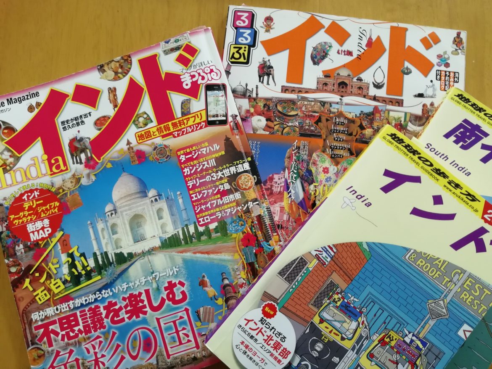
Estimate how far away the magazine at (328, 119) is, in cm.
32.0
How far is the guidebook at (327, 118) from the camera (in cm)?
32.0
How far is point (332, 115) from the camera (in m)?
0.32
